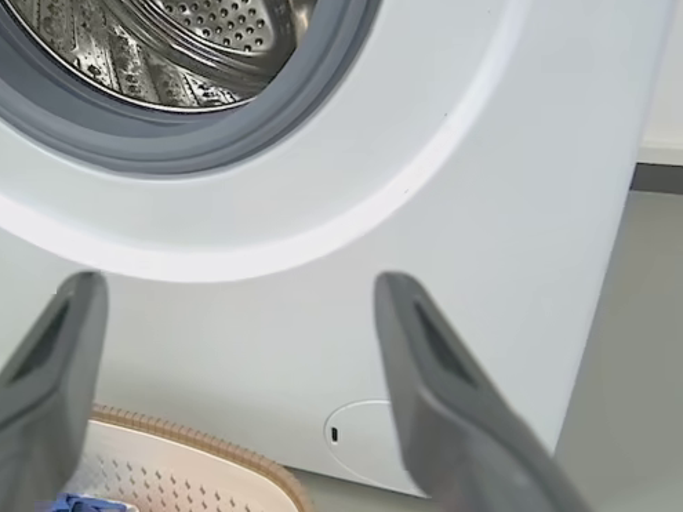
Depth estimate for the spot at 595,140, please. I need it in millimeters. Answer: Around 372 mm
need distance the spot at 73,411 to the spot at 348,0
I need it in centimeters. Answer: Around 32.5 cm
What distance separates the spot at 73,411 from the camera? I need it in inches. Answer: Around 3.4 in
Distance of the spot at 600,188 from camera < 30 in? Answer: Yes
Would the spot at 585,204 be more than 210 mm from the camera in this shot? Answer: Yes
